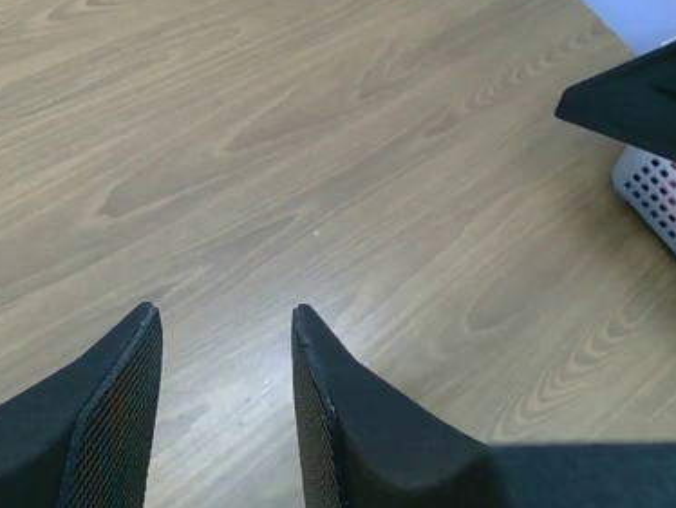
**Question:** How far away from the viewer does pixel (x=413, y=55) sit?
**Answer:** It's roughly 0.638m from the lens.

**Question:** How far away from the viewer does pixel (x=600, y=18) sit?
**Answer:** It's roughly 0.746m from the lens.

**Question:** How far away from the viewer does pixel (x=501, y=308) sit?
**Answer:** It's roughly 0.548m from the lens.

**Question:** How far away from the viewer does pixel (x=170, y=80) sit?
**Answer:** It's roughly 0.541m from the lens.

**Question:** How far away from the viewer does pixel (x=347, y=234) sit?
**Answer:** It's roughly 0.532m from the lens.

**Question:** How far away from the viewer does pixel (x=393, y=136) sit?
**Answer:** It's roughly 0.588m from the lens.

